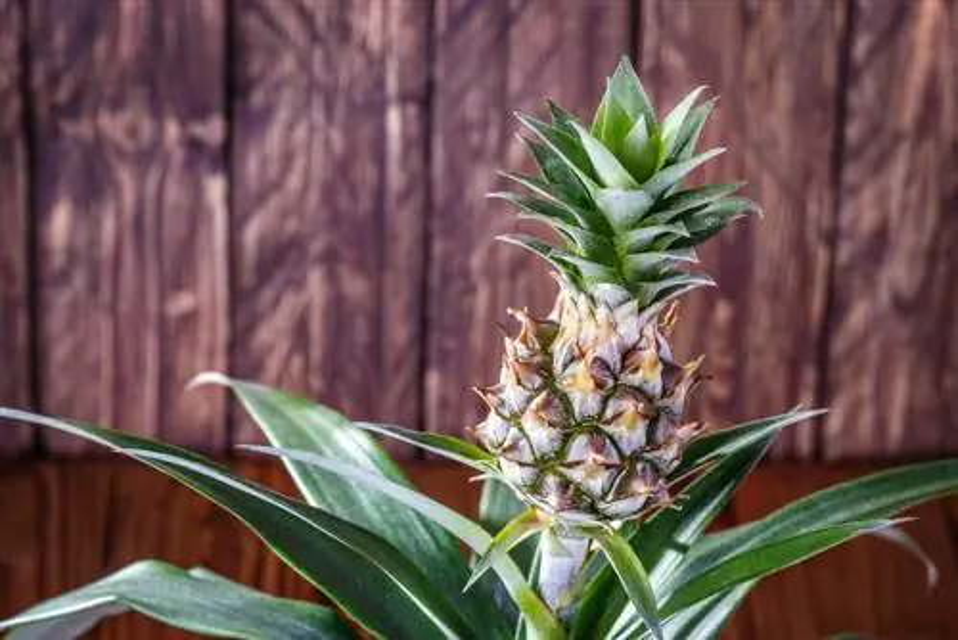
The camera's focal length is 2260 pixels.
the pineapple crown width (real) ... 7.7 centimeters
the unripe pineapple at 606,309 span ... 15.1 centimeters
